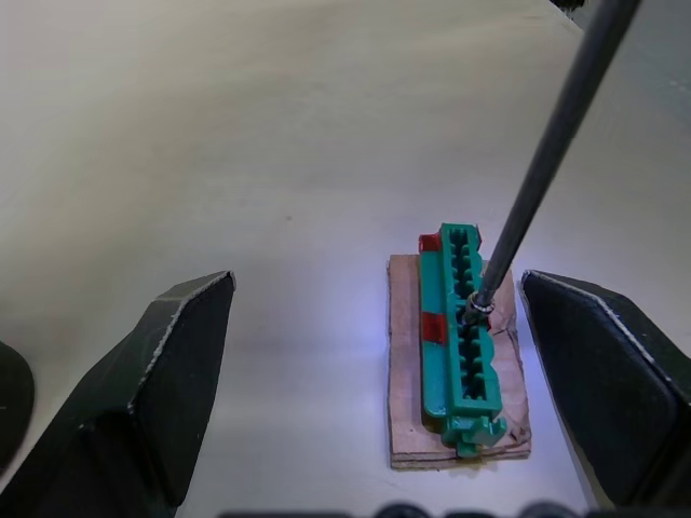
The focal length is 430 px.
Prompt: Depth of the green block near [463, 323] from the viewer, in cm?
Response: 8.5

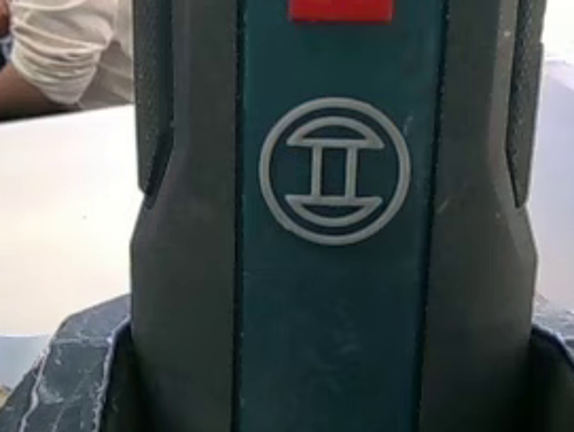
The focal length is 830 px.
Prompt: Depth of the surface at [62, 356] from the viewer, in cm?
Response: 7.3

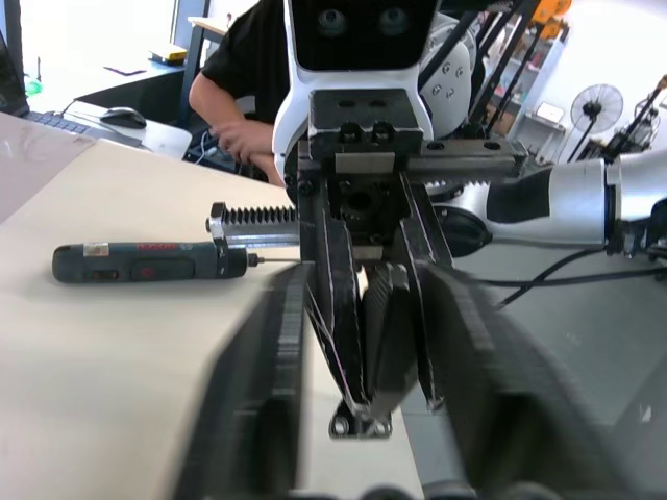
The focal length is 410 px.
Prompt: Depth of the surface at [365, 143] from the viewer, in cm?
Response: 12.1

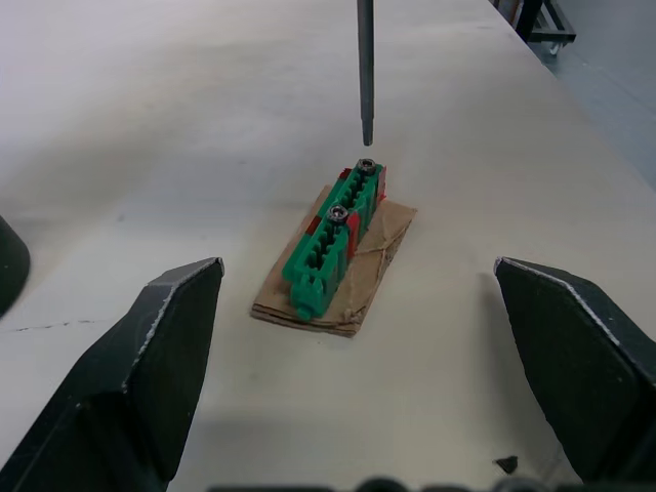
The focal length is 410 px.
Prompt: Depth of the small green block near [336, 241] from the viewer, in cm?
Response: 9.4

